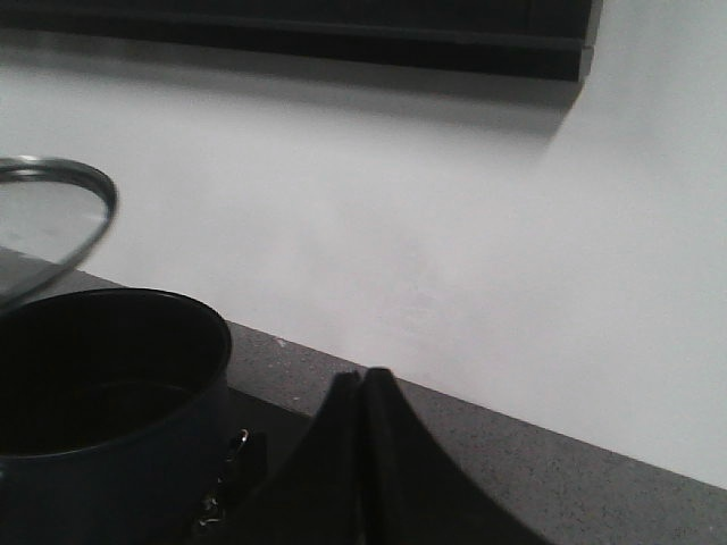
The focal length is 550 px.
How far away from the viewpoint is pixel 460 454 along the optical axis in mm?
481

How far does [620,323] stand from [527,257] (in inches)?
3.49

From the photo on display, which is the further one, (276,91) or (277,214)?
(277,214)

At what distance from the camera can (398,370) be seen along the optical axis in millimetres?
575

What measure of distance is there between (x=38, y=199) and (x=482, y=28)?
11.26 inches

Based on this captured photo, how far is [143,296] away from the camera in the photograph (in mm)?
410

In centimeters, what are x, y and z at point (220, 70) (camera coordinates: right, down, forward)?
(-14.3, -18.5, 54.6)

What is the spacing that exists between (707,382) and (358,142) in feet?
1.129

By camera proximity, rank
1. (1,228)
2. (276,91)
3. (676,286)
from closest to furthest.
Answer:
(1,228) < (676,286) < (276,91)

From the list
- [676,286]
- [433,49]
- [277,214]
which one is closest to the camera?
[433,49]

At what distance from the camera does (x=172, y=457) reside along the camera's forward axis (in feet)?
1.006

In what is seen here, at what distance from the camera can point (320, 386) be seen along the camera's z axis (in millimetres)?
559

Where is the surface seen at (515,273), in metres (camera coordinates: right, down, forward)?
(0.126, 0.011, 0.476)

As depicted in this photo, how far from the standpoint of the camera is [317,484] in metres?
0.069

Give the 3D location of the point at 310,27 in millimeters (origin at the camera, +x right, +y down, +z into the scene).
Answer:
(-42, -172, 412)

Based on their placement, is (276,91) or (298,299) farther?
(298,299)

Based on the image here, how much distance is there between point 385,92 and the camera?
0.475m

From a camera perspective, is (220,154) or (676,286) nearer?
(676,286)

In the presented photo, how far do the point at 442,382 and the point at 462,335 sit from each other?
0.200ft

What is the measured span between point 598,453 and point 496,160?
270 mm

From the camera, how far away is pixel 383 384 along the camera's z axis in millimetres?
100

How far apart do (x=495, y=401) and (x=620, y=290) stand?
0.163m

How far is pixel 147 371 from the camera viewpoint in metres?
0.422
